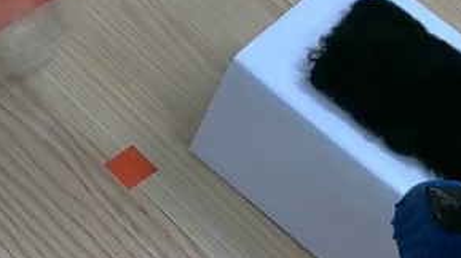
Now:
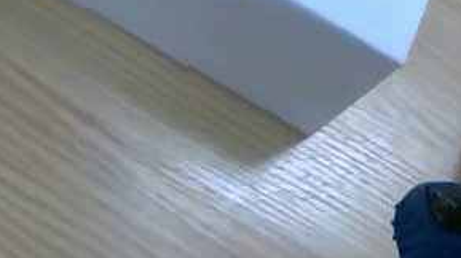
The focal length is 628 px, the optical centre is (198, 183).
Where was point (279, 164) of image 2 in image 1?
out of view
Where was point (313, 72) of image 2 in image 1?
out of view
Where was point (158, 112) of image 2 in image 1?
out of view
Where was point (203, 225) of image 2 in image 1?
out of view
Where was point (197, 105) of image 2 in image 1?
out of view
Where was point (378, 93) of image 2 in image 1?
out of view
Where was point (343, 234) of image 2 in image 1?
out of view
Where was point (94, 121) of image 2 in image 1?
out of view
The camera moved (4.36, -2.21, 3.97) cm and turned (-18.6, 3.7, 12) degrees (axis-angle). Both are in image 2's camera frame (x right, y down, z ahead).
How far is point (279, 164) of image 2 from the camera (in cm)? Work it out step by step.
Match in image 1: out of view, so can't triangulate
Estimated depth ≈ 27.6 cm
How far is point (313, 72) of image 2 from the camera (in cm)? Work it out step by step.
Match in image 1: out of view, so can't triangulate
Estimated depth ≈ 23.4 cm
